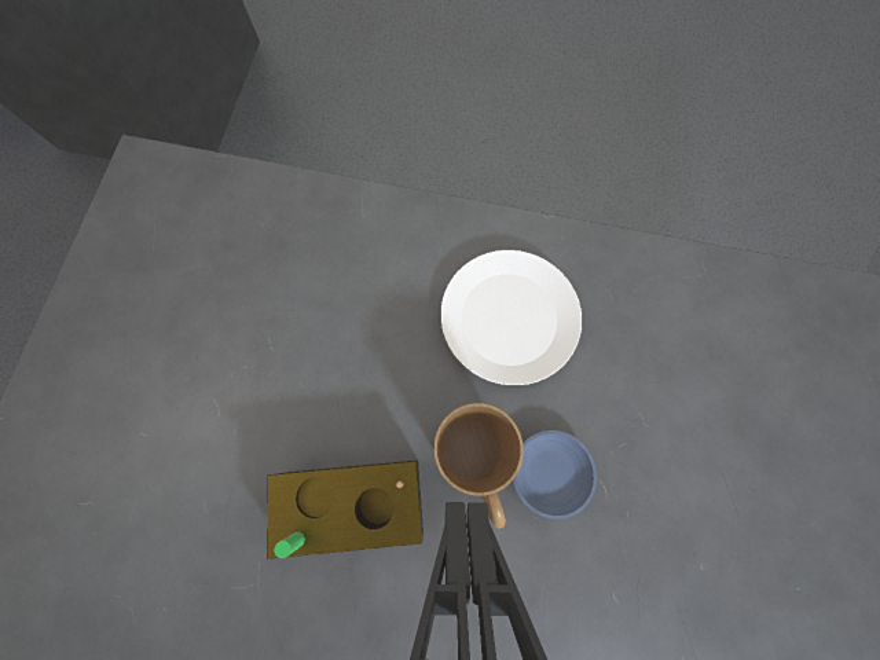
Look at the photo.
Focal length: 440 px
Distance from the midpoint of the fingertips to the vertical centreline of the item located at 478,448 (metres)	0.032
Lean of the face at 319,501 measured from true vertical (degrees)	90
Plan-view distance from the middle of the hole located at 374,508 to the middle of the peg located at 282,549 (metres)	0.068
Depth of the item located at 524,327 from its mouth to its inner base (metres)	0.013
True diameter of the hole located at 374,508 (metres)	0.033
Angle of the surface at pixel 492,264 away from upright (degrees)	58
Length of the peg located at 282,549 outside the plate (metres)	0.037
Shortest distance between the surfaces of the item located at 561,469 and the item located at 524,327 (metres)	0.047
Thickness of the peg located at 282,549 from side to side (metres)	0.012
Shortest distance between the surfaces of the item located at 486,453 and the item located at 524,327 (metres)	0.036
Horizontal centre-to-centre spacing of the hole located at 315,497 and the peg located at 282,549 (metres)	0.036
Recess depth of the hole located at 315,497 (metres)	0.007
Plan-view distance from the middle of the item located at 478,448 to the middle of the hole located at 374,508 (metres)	0.100
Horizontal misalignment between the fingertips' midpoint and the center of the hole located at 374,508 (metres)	0.067
